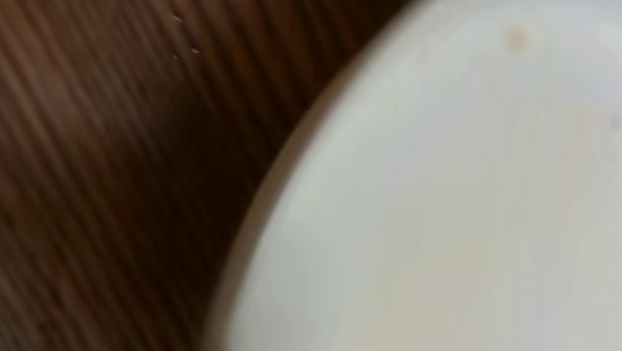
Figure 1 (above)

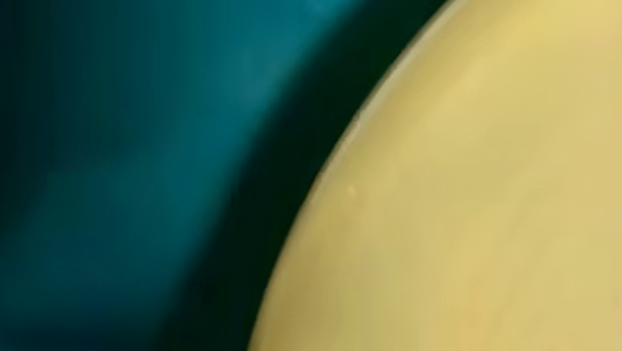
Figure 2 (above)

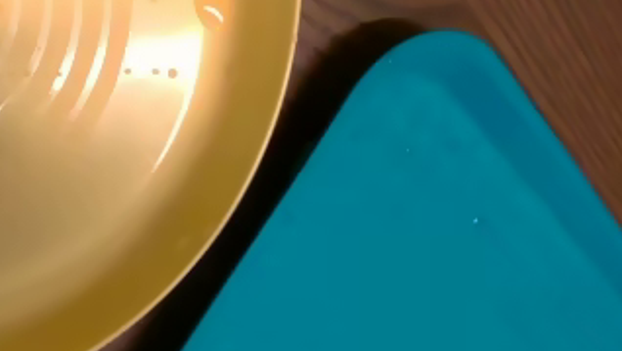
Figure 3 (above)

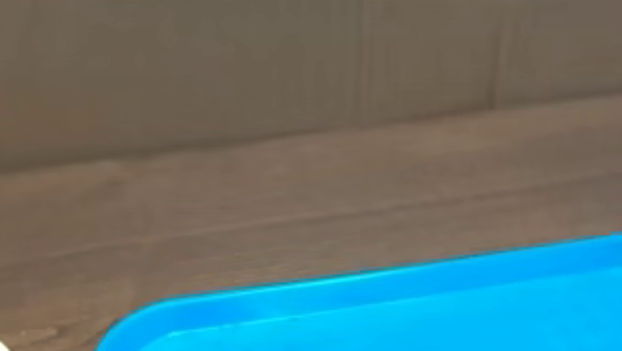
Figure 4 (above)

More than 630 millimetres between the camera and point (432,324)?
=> no
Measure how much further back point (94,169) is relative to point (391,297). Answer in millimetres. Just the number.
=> 190
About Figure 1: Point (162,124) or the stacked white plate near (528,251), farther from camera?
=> stacked white plate near (528,251)
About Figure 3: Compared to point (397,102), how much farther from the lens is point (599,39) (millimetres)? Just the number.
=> 68
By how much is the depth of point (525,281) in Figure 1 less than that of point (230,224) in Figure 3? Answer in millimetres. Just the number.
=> 29
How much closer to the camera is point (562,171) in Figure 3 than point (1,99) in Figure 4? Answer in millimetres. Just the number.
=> 272
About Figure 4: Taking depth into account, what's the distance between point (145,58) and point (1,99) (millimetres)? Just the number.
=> 138
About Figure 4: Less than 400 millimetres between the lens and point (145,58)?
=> no
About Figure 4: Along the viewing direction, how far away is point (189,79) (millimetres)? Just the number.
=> 587
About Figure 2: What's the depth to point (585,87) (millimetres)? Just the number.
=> 109
